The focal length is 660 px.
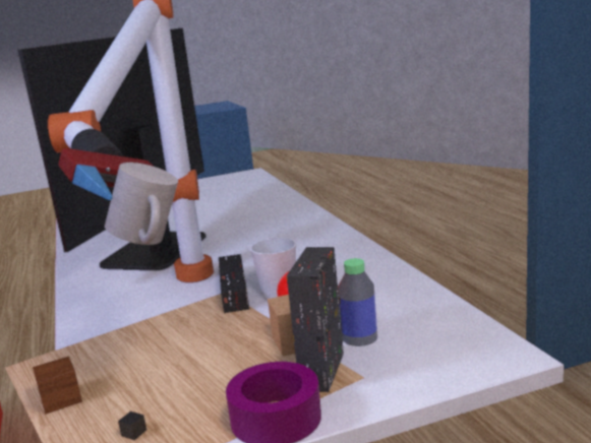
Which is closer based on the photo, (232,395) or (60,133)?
(232,395)

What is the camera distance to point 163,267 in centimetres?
135.1

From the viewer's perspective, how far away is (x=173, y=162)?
1.215 metres

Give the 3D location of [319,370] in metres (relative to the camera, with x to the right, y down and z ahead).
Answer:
(0.032, 0.194, 0.852)

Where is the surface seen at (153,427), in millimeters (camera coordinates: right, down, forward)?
(-180, 261, 825)

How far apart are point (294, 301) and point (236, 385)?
0.126 m

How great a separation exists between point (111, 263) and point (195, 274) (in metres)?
0.238

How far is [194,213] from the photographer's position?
1254 millimetres

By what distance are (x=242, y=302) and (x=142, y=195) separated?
1.389 ft

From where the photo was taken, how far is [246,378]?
823 millimetres

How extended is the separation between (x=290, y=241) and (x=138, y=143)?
1.373 ft

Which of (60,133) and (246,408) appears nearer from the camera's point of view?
(246,408)

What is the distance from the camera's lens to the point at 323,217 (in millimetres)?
1576

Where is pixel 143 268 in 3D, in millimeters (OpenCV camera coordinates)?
(-314, 98, 1357)

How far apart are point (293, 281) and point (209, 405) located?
20.4 cm

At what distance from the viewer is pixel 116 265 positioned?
4.522 ft

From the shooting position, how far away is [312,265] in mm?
841

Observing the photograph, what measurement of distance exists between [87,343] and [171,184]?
0.439m

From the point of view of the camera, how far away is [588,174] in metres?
1.834

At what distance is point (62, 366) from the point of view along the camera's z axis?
897 mm
